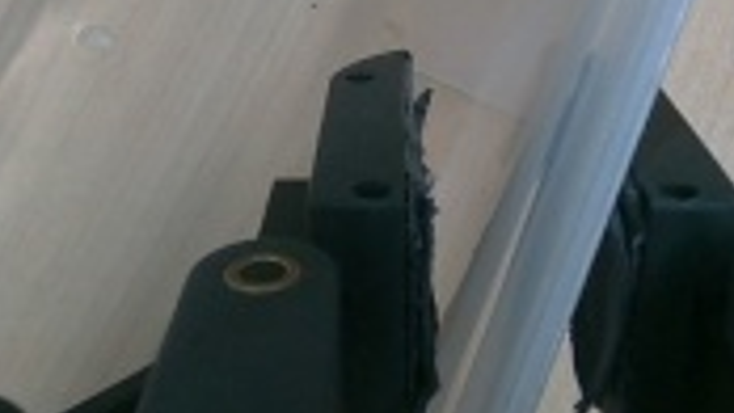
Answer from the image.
* **the spot at (116, 250) distance from lens (centimetres):** 16.7
* **the spot at (183, 145) depth (centimetres):** 16.9
* **the spot at (356, 242) distance from viewpoint (centimetres):** 6.7
* **distance the spot at (6, 267) to the spot at (183, 145) (centimetres):** 3.8
